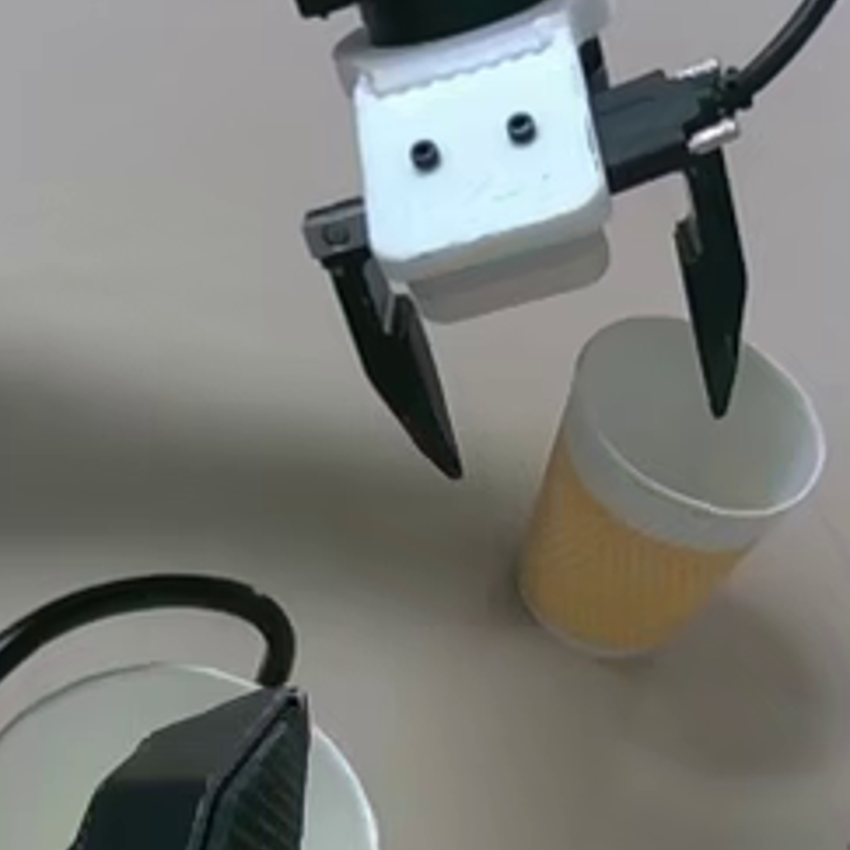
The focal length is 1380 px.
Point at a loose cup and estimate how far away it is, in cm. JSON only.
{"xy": [655, 501], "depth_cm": 35.1}
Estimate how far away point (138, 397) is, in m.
0.427
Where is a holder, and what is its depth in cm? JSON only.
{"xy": [33, 809], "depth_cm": 25.4}
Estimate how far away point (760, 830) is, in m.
0.394
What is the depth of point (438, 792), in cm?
37.4
